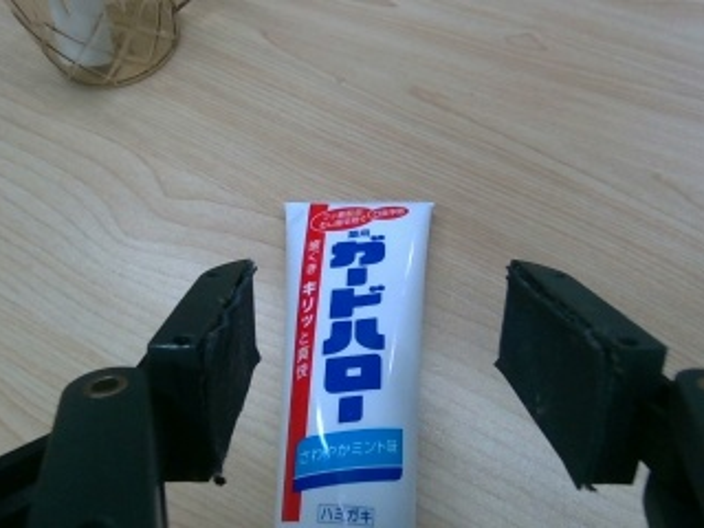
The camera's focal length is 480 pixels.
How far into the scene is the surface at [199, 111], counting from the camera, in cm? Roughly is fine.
24 cm.
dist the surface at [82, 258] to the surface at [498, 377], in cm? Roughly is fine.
18 cm.
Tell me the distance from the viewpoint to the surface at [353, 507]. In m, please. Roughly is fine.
0.14 m.
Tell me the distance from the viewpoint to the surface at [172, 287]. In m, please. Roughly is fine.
0.19 m.
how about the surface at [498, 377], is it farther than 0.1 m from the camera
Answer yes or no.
Yes.
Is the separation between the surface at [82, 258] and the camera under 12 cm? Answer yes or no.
No.
